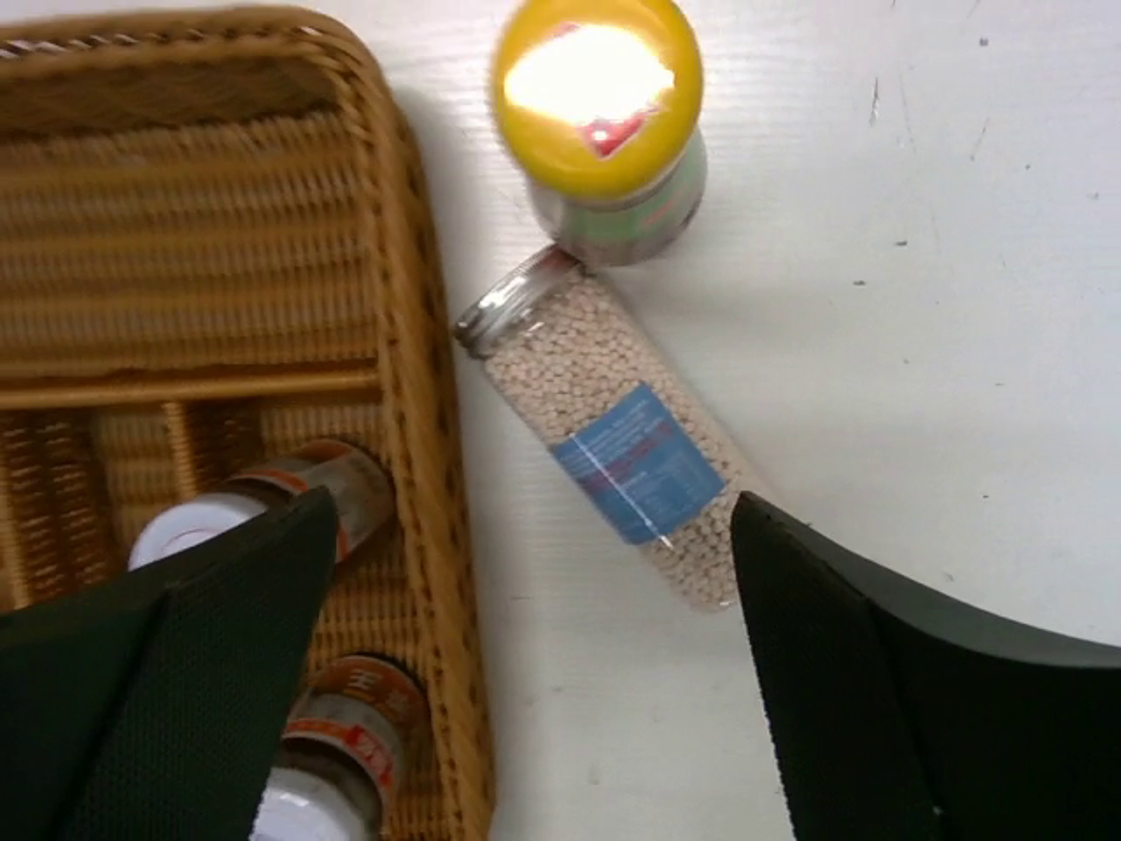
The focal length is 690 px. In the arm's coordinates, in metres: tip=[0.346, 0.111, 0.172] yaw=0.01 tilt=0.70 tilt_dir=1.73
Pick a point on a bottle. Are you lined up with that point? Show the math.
Bottle: pixel (598, 79)
Where the gripper would land, going straight down: (579, 417)
Error right in the image ≈ 0.015 m
Error up in the image ≈ 0.078 m
Image right, in the arm's axes = (cos(yaw), sin(yaw)) = (cos(0.01), sin(0.01)) = (1.000, 0.010)
Image up, in the arm's axes = (-sin(yaw), cos(yaw)) = (-0.010, 1.000)
Move = error right · image right + error up · image up = 0.015 · (1.000, 0.010) + 0.078 · (-0.010, 1.000) = (0.014, 0.078) m
Goal = tip + move = (0.346, 0.111) + (0.014, 0.078) = (0.360, 0.189) m
Distance to move = √(0.014² + 0.078²) = 0.079 m
Lined up (within 0.02 m)? 0.079 ≥ 0.02, so no
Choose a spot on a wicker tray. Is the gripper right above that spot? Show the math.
Wicker tray: pixel (223, 293)
Where the gripper would land, going straight down: (579, 417)
Error right in the image ≈ -0.166 m
Error up in the image ≈ 0.044 m
Image right, in the arm's axes = (cos(yaw), sin(yaw)) = (cos(0.01), sin(0.01)) = (1.000, 0.010)
Image up, in the arm's axes = (-sin(yaw), cos(yaw)) = (-0.010, 1.000)
Move = error right · image right + error up · image up = -0.166 · (1.000, 0.010) + 0.044 · (-0.010, 1.000) = (-0.166, 0.042) m
Goal = tip + move = (0.346, 0.111) + (-0.166, 0.042) = (0.180, 0.153) m
Distance to move = √((-0.166)² + 0.042²) = 0.171 m
Lined up (within 0.02 m)? 0.171 ≥ 0.02, so no
